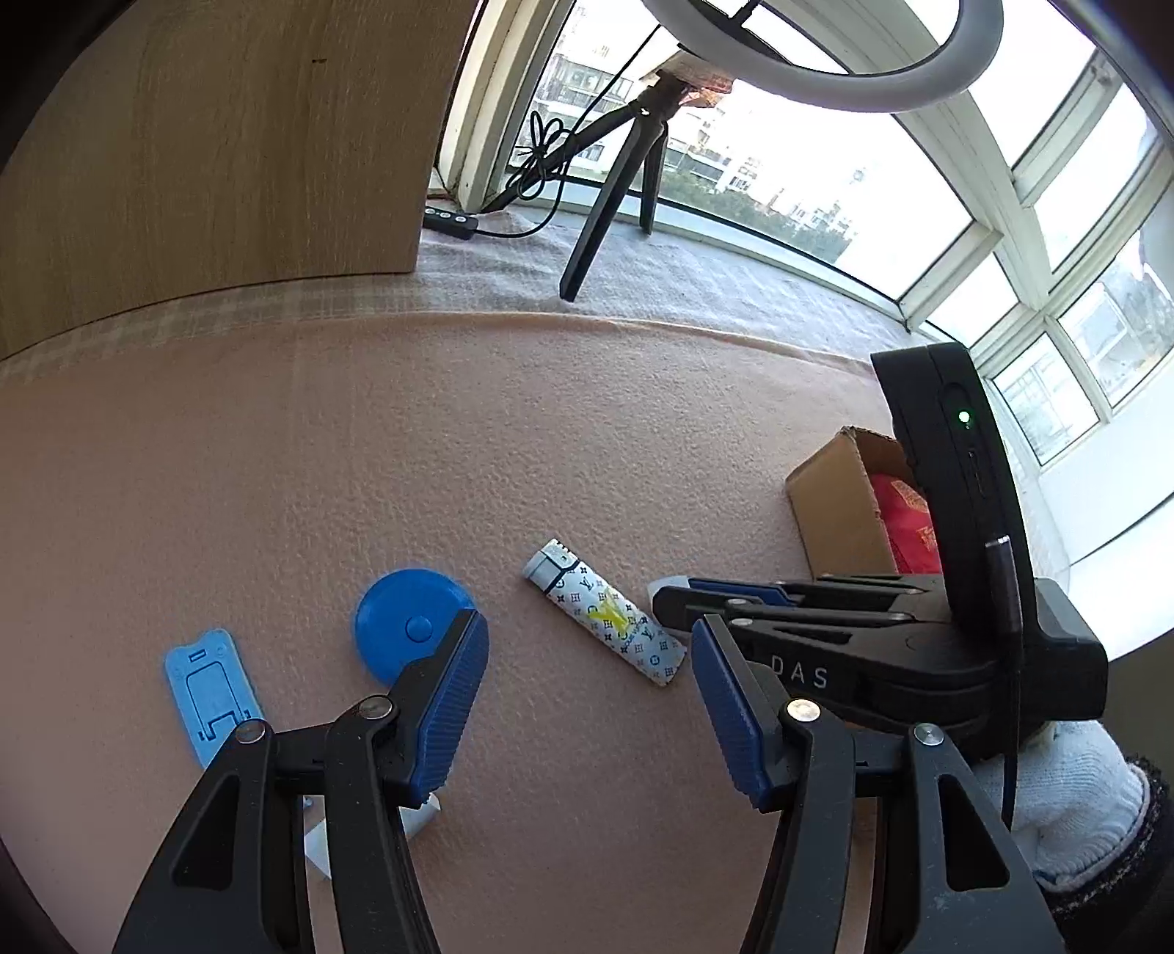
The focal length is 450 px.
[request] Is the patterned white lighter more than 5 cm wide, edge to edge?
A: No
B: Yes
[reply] A
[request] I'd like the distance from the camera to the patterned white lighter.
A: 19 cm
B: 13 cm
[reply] A
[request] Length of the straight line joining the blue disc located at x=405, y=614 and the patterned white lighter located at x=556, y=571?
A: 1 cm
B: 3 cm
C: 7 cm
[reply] C
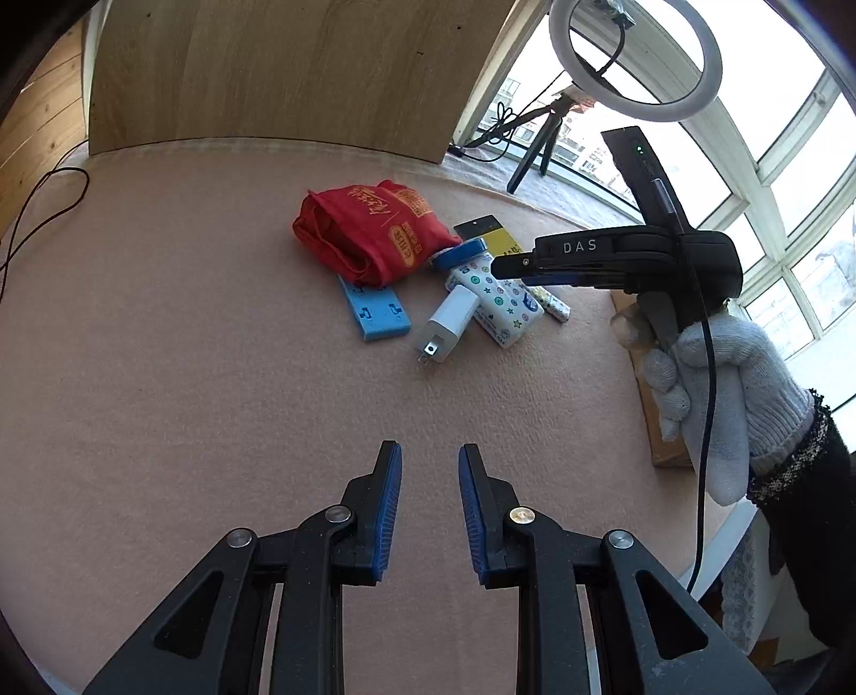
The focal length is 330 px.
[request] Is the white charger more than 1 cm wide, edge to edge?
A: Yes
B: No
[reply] A
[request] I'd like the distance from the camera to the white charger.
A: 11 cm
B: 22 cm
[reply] B
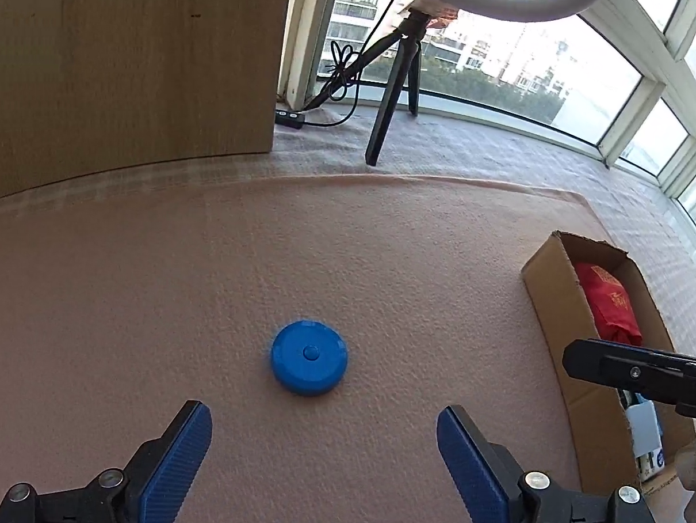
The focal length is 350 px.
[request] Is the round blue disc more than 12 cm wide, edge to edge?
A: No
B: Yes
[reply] A
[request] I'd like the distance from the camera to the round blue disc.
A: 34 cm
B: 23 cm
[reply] B
